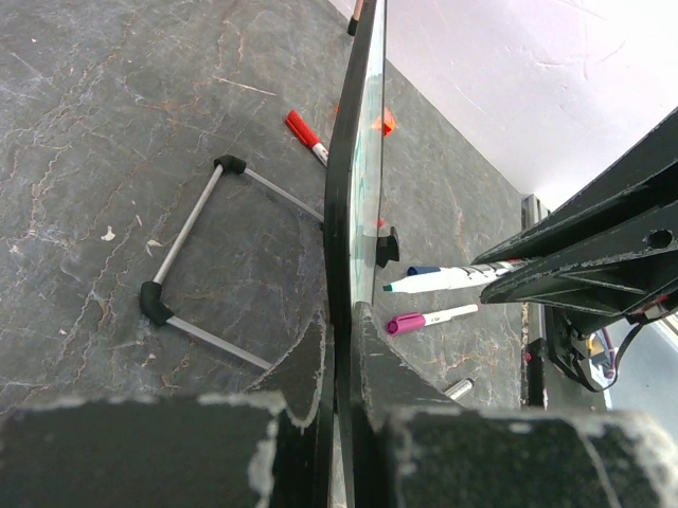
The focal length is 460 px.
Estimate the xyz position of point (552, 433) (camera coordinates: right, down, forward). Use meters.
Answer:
(0.015, 0.013, 0.032)

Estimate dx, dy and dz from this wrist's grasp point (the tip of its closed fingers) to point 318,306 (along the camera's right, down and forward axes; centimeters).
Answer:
(-1.7, 1.9, 18.5)

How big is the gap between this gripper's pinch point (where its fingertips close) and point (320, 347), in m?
0.046

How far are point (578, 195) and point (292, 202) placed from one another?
0.745ft

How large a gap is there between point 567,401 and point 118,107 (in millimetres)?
498

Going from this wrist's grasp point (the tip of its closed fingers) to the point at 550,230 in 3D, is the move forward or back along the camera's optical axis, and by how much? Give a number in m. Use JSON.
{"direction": "forward", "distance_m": 0.070}

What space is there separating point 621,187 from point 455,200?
391 millimetres

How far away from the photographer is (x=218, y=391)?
25.6 centimetres

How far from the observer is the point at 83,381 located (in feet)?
0.704

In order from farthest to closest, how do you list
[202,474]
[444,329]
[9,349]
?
1. [444,329]
2. [9,349]
3. [202,474]

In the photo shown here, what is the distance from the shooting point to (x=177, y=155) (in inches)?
13.02

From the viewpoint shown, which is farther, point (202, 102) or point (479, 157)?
point (479, 157)

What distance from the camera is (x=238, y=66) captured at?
1.465 ft

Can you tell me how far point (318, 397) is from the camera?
0.079 meters

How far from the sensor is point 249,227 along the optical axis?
0.336m

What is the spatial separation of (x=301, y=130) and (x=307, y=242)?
131 millimetres

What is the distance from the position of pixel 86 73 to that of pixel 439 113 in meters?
0.554

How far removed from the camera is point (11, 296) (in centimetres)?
21.6

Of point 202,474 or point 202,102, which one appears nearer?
point 202,474

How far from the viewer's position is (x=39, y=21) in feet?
1.048

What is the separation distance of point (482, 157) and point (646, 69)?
0.262 meters

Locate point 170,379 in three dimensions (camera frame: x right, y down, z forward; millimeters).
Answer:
(-88, 65, 240)

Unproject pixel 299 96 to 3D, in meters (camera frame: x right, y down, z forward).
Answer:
(-0.042, -0.167, 0.488)

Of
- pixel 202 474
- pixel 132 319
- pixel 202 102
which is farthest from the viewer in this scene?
pixel 202 102

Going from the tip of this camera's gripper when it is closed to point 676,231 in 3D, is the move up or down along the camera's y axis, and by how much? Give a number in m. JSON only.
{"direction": "up", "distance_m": 0.028}

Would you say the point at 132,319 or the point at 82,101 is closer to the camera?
the point at 132,319

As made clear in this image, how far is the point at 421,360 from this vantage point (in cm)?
37.3
